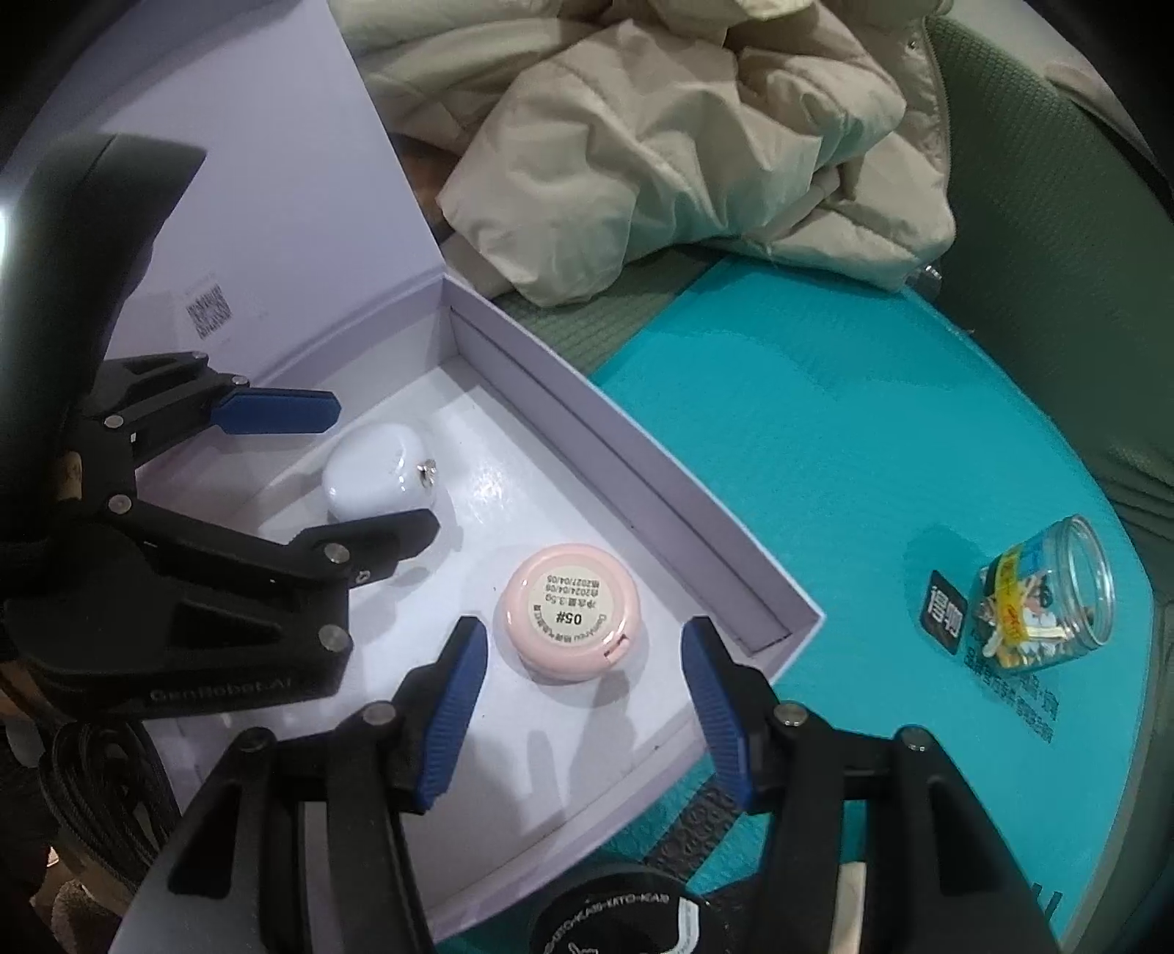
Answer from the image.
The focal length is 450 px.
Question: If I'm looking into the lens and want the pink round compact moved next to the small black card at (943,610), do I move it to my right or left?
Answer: Left.

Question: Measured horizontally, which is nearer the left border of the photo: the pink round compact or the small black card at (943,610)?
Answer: The pink round compact.

